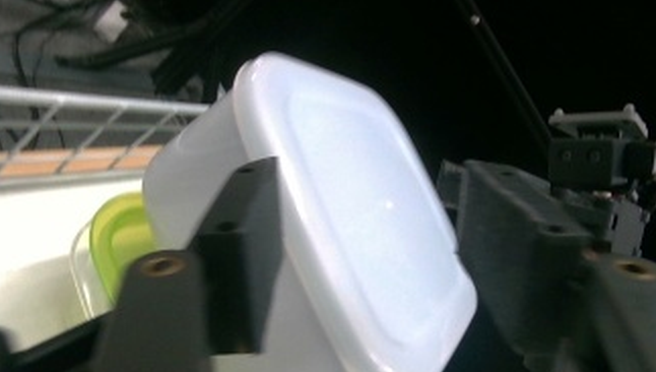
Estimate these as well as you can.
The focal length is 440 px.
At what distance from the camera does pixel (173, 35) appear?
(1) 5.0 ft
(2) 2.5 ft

(1) 5.0 ft

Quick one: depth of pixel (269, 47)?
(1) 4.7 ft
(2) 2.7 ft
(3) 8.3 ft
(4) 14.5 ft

(1) 4.7 ft

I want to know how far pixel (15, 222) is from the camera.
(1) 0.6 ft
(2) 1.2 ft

(1) 0.6 ft

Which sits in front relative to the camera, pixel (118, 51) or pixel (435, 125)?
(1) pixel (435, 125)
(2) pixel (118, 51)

(1) pixel (435, 125)

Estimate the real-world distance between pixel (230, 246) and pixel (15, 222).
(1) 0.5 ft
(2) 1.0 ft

(1) 0.5 ft

